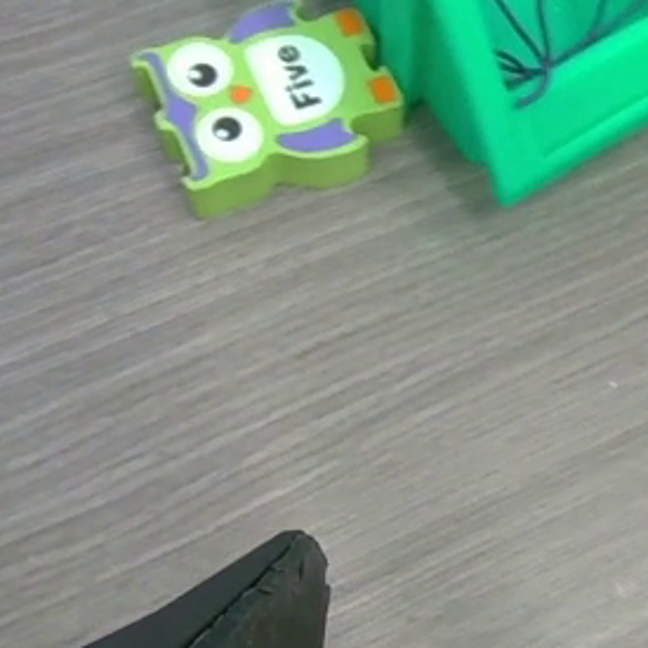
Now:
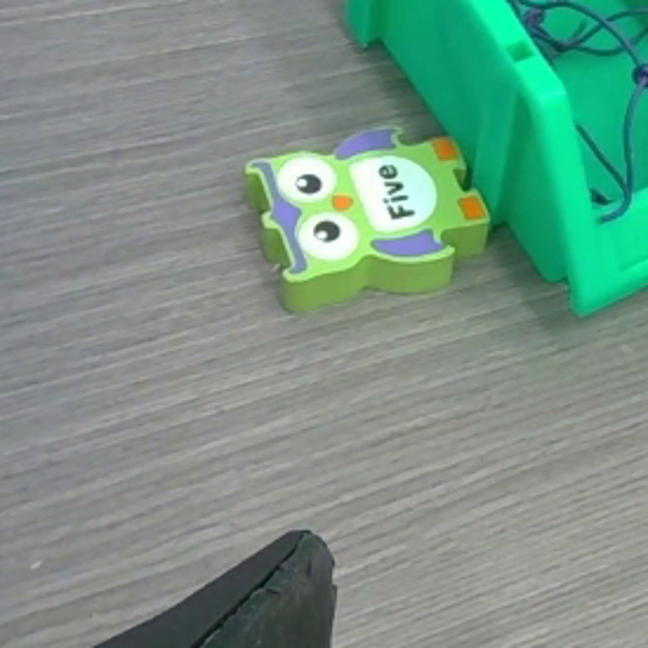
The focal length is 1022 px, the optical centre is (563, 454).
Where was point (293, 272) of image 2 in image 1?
[194, 179]
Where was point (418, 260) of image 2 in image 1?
[328, 154]
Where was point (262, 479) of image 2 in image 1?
[187, 403]
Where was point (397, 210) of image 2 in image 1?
[301, 99]
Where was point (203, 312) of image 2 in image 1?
[106, 225]
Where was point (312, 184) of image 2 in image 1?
[206, 75]
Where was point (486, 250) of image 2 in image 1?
[404, 133]
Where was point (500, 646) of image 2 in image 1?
[443, 557]
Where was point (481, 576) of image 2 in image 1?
[420, 486]
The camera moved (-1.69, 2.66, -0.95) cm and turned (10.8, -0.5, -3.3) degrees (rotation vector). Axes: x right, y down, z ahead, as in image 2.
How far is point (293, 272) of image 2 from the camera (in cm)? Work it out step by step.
In image 1: (194, 179)
Lens distortion: small
Corrected for the turn = (194, 179) rotated by (-10.8, 0.5, 3.3) degrees = (227, 359)
Shift in y = 359 - 272 = 87 px
Pixels from centre = 359 - 454 = -95 px
Depth = (focal length * move down - pixels from centre * move ahead) / shift = (1022 * 2.66 - (-95) * (-0.95)) / 87 = (2718.52 - 90.25) / 87 = 2628.27 / 87 = 30.2 cm
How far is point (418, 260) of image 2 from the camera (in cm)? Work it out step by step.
In image 1: (328, 154)
Lens distortion: small
Corrected for the turn = (328, 154) rotated by (-10.8, 0.5, 3.3) degrees = (357, 343)
Shift in y = 343 - 260 = 83 px
Pixels from centre = 343 - 454 = -111 px
Depth = (focal length * move down - pixels from centre * move ahead) / shift = (1022 * 2.66 - (-111) * (-0.95)) / 83 = (2718.52 - 105.45) / 83 = 2613.07 / 83 = 31.5 cm
